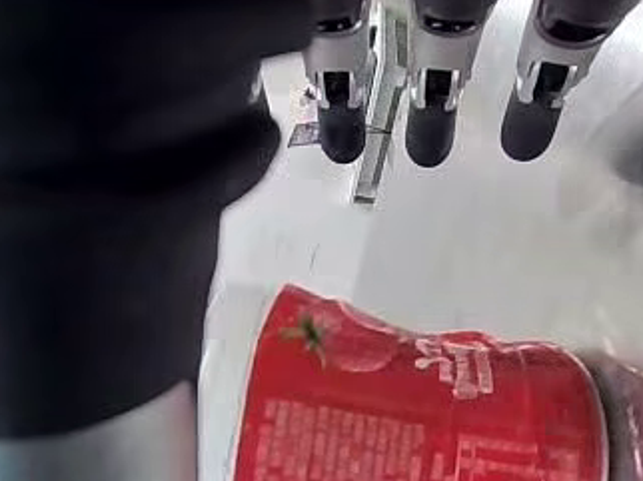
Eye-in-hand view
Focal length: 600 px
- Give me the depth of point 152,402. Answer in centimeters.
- Around 6.7 cm.
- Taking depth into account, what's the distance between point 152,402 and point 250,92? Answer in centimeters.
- It comes to 3.5 cm.
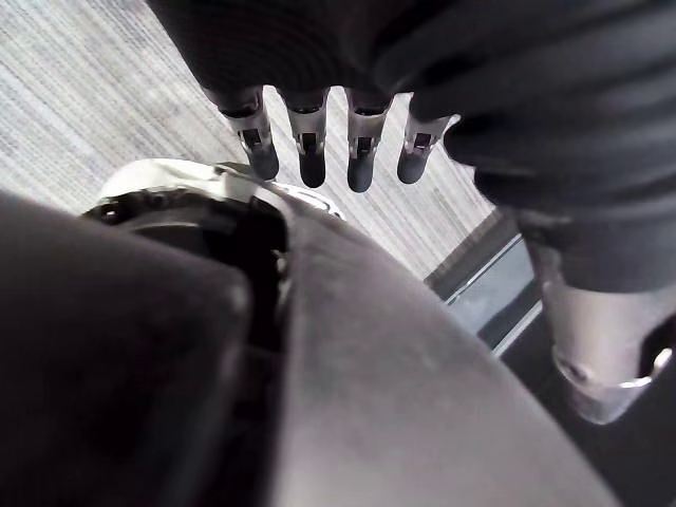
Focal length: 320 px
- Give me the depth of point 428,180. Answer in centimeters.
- Around 67.1 cm.
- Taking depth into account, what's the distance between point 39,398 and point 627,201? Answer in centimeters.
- It comes to 9.3 cm.
